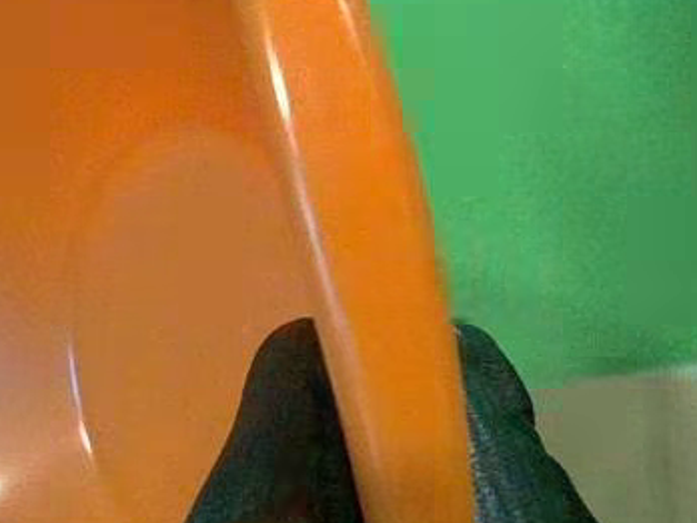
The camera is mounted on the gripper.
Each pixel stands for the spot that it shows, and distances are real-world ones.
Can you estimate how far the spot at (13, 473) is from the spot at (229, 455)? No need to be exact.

5 in

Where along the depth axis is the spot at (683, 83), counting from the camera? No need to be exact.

12 in

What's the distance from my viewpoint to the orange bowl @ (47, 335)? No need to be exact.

7 in

